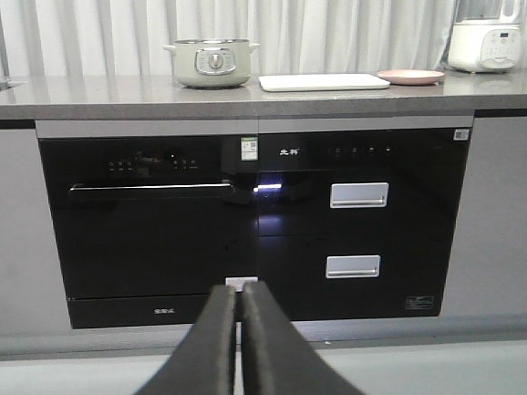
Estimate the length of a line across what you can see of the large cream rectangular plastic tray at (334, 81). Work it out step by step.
Actual span ≈ 37.8 cm
Edges: (261, 83), (386, 80)
Apparent span = √((386 - 261)² + (83 - 80)²) = 125 px
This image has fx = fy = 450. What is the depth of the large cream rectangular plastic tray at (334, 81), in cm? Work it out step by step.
Distance = focal length × actual span / apparent span = 450 × 37.8 / 125 = 136.1 cm
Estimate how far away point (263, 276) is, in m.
1.396
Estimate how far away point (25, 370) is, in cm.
142.6
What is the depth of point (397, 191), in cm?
130.3
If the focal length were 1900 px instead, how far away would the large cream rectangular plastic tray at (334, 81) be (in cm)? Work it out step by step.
Distance = focal length × actual span / apparent span = 1900 × 37.8 / 125 = 574.6 cm
